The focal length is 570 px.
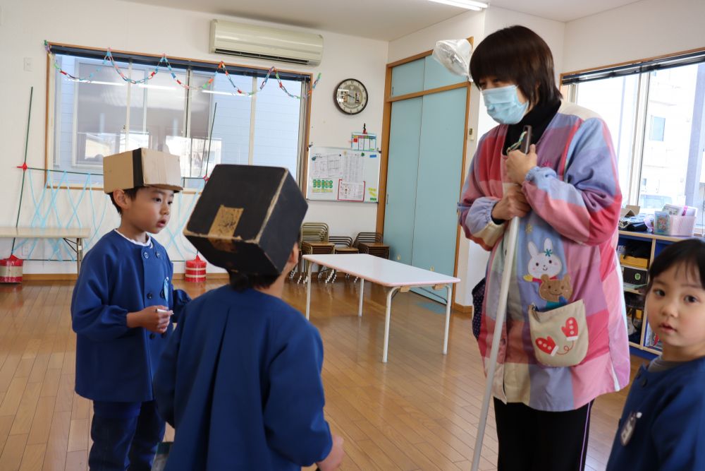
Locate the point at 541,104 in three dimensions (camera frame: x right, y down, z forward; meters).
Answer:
(0.44, -0.30, 1.30)

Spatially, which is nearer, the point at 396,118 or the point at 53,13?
the point at 53,13

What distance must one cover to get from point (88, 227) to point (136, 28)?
210 cm

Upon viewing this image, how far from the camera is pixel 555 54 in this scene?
538cm

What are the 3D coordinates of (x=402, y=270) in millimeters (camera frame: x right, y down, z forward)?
(378, 265, 4242)

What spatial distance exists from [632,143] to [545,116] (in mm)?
4105

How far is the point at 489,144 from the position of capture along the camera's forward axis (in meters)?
1.45

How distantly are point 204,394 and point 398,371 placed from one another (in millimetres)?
2655

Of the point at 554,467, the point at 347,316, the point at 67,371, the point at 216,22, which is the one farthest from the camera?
the point at 216,22

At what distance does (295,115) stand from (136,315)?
5314 millimetres

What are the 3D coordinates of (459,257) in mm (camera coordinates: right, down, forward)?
(1049, 215, 5551)

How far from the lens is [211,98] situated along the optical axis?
6234mm

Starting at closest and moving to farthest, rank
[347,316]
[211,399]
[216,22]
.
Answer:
[211,399], [347,316], [216,22]

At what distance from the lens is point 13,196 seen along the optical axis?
5559 millimetres

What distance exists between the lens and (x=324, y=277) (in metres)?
6.65

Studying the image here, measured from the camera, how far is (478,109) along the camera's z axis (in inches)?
205

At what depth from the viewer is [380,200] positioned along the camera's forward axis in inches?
276

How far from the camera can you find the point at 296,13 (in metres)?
5.89

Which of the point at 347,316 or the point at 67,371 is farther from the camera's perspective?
the point at 347,316

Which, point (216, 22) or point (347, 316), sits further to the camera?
point (216, 22)

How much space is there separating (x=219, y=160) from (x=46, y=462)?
4.45 metres

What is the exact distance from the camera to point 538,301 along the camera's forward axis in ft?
4.11

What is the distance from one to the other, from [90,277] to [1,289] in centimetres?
442
